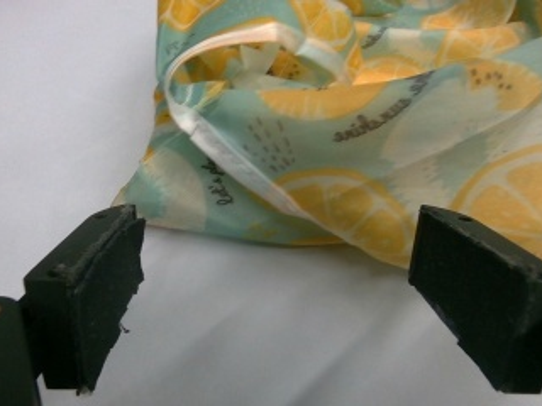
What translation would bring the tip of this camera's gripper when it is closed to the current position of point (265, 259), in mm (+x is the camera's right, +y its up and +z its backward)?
(-4, -15, -34)

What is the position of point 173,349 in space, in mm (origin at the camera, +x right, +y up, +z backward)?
(-35, -52, -128)

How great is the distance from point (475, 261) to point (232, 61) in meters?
0.099

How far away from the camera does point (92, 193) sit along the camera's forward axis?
0.559 ft

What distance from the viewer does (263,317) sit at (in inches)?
5.29

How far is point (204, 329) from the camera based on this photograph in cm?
13.2

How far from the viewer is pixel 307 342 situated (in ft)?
0.424

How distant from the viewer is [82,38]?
257 millimetres

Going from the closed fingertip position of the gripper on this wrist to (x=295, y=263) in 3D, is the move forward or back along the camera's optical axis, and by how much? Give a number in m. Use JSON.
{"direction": "forward", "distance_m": 0.033}

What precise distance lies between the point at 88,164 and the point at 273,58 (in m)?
0.111

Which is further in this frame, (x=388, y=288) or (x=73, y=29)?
(x=73, y=29)

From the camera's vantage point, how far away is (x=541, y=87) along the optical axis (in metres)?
0.103

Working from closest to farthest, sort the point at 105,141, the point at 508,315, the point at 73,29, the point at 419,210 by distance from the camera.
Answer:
1. the point at 508,315
2. the point at 419,210
3. the point at 105,141
4. the point at 73,29

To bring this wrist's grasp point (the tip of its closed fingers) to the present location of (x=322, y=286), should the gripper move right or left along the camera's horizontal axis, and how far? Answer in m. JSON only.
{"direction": "right", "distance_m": 0.018}

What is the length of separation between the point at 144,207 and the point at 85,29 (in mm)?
202

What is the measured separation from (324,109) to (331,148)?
11 millimetres

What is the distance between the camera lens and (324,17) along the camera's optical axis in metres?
0.136

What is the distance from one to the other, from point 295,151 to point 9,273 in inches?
5.12

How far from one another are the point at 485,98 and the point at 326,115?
40mm

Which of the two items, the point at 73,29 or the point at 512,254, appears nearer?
the point at 512,254

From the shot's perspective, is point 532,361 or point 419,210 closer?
point 532,361

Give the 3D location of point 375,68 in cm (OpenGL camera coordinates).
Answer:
(5.7, 7.5, -20.7)

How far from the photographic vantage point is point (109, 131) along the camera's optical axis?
19.7 cm

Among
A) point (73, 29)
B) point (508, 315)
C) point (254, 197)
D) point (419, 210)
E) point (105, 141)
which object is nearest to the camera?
point (508, 315)

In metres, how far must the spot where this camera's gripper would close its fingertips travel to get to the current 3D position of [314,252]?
0.041

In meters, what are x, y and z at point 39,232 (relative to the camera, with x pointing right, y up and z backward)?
(-0.104, -0.013, -0.158)

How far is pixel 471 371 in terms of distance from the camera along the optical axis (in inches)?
4.88
